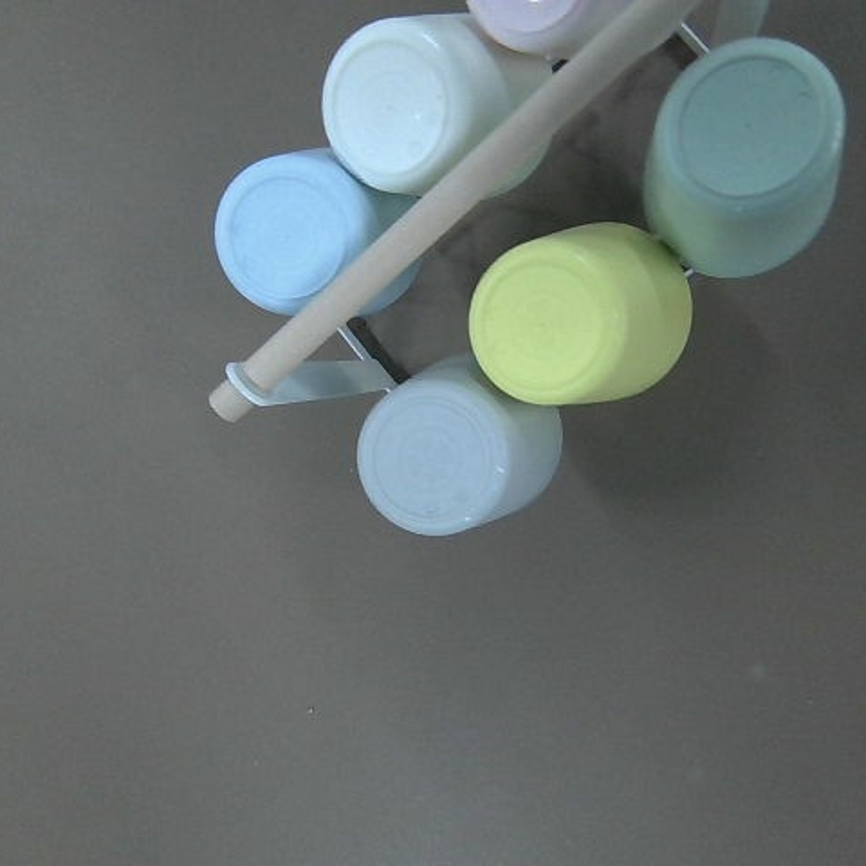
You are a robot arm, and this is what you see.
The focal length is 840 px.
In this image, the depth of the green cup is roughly 262 millimeters.
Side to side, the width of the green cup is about 60 millimeters.
